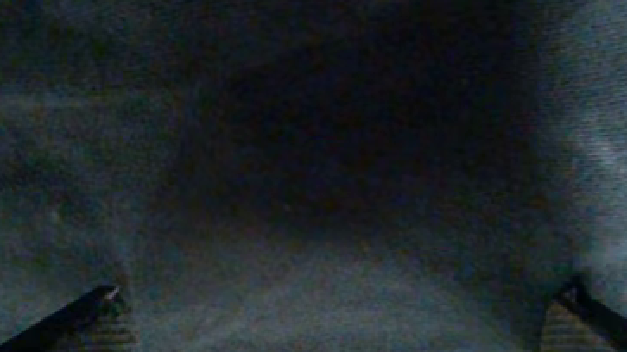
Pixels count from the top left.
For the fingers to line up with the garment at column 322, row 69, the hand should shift 0.002 m left.
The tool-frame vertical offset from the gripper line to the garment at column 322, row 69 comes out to 0.042 m up.
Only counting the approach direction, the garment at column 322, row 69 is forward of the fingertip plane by 0.008 m.
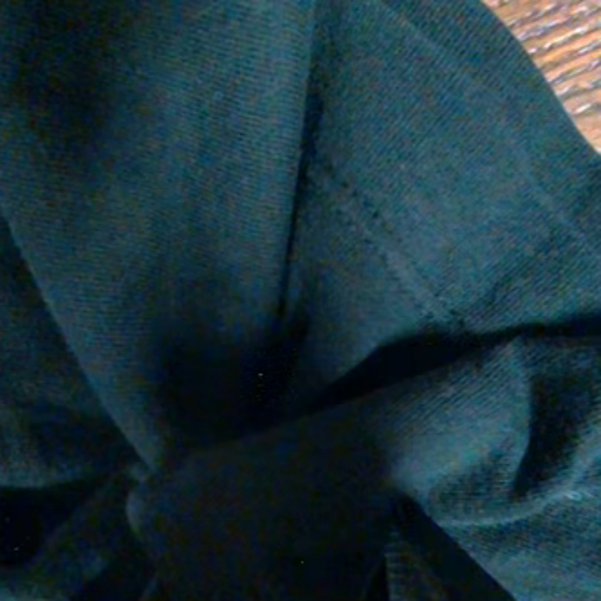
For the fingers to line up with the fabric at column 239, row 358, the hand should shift 0.009 m left.
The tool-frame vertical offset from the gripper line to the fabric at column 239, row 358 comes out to 0.026 m up.
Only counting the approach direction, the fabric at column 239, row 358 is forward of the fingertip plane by 0.013 m.
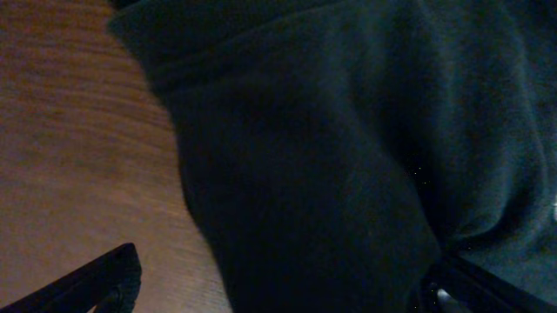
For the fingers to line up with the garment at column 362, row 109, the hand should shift 0.033 m right.
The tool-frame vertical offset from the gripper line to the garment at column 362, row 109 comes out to 0.041 m up.
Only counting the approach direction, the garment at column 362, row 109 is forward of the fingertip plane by 0.034 m.
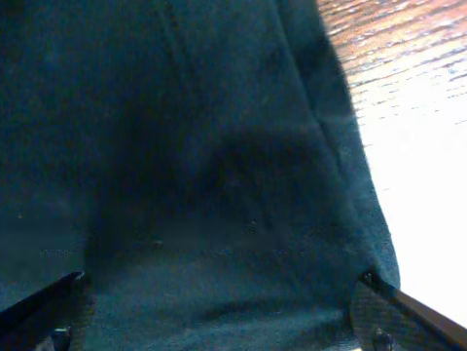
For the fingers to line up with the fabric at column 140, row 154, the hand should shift 0.021 m left.
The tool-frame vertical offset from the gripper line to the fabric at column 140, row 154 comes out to 0.042 m up.
